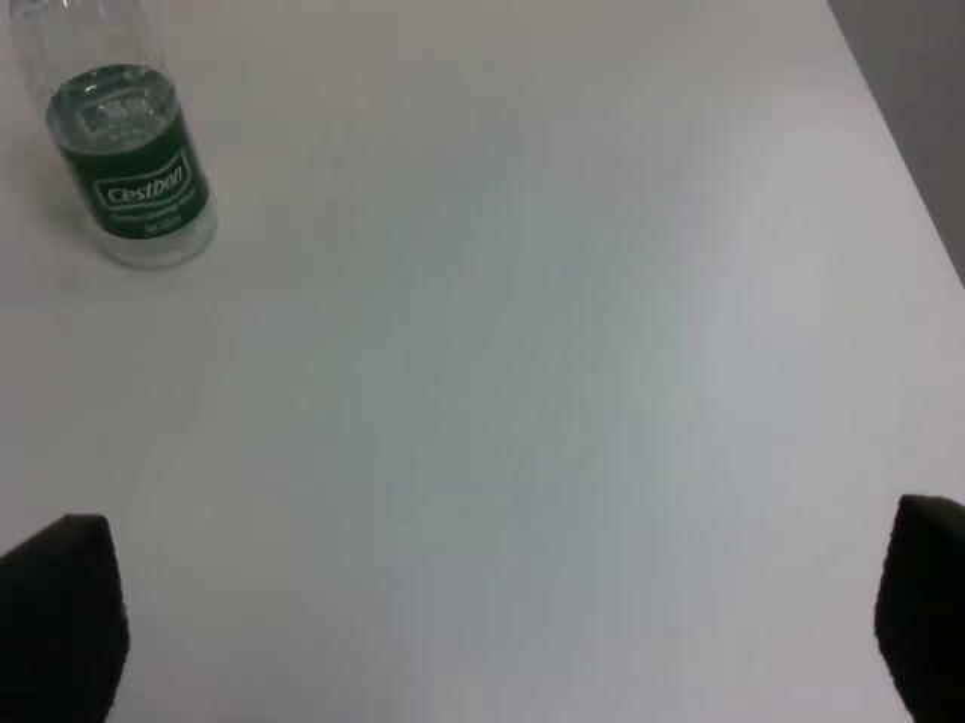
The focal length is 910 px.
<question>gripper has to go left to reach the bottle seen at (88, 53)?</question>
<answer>Yes.</answer>
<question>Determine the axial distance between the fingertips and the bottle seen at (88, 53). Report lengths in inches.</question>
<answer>9.8 inches.</answer>
